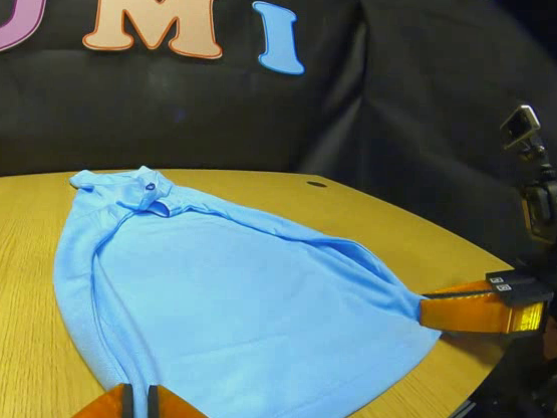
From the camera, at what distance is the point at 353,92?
1.013 meters

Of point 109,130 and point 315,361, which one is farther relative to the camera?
point 109,130

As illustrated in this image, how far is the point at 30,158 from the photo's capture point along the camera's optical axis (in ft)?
1.772

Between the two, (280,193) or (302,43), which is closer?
(280,193)

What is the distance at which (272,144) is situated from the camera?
0.908 m

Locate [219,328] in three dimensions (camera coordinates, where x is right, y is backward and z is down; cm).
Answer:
(-3.7, -20.3, 9.2)

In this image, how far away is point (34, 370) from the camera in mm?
117

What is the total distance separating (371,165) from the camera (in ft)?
3.146

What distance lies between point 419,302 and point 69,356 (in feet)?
0.986

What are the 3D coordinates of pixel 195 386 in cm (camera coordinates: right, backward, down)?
(-3.8, -14.5, 10.8)

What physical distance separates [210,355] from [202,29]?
811 millimetres

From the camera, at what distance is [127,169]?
2.269 ft

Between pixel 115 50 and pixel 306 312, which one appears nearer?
pixel 306 312

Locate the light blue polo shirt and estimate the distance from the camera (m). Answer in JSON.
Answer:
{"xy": [237, 320], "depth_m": 0.216}

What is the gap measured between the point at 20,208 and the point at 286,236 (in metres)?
0.371

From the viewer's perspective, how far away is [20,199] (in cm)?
38.6

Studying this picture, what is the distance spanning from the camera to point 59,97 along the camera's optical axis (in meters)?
0.540

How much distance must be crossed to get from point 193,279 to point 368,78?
102.9 centimetres
